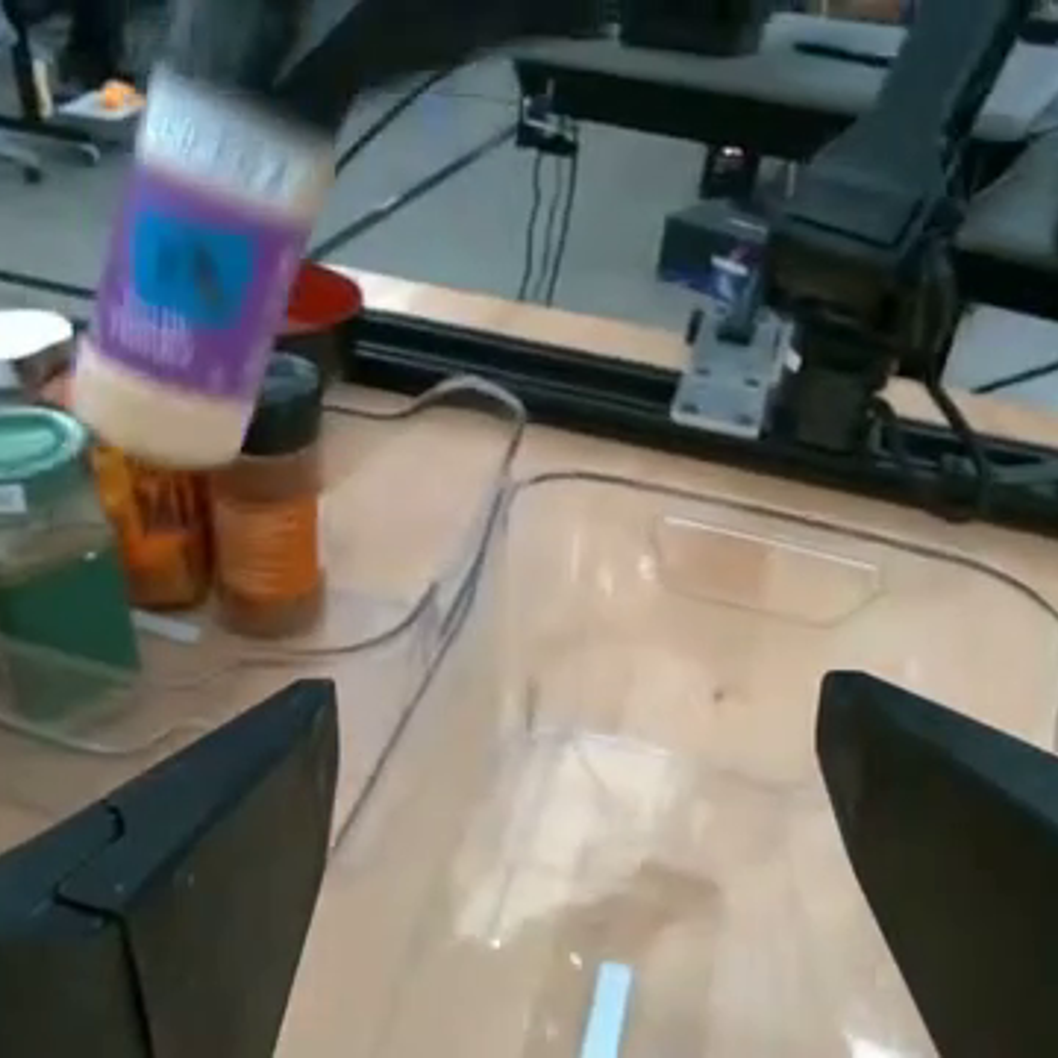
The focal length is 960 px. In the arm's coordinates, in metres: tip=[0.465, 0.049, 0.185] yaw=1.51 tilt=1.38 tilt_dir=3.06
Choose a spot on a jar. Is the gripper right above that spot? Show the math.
Jar: at (198, 263)
Going straight down, the gripper lands: below the image
Error right in the image ≈ -0.076 m
Error up in the image ≈ 0.132 m
Image right, in the arm's axes = (cos(yaw), sin(yaw)) = (cos(1.51), sin(1.51)) = (0.061, 0.998)
Image up, in the arm's axes = (-sin(yaw), cos(yaw)) = (-0.998, 0.061)
Move = error right · image right + error up · image up = -0.076 · (0.061, 0.998) + 0.132 · (-0.998, 0.061) = (-0.136, -0.068) m
Goal = tip + move = (0.465, 0.049) + (-0.136, -0.068) = (0.329, -0.019) m
Distance to move = √((-0.136)² + (-0.068)²) = 0.152 m
Lined up (within 0.02 m)? 0.152 ≥ 0.02, so no
